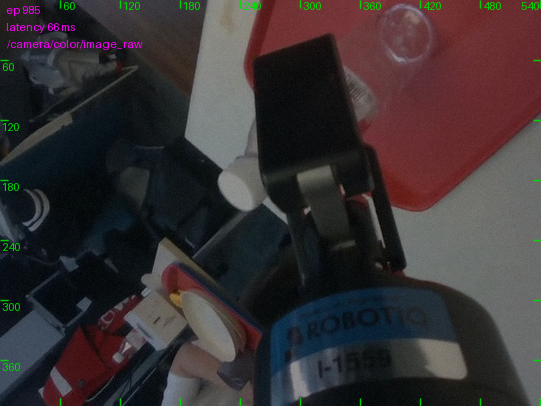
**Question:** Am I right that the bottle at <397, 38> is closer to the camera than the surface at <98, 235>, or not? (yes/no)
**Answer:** yes

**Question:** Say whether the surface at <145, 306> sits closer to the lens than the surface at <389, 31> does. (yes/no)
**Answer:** no

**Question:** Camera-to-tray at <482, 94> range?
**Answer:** It's roughly 0.44 meters from the lens.

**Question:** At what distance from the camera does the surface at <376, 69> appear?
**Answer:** Around 0.40 meters.

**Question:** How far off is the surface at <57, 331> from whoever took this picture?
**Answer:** It's about 4.41 meters away.

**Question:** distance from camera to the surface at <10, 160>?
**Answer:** Looks like 1.88 meters.

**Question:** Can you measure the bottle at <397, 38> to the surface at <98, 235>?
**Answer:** It's about 1.94 meters.

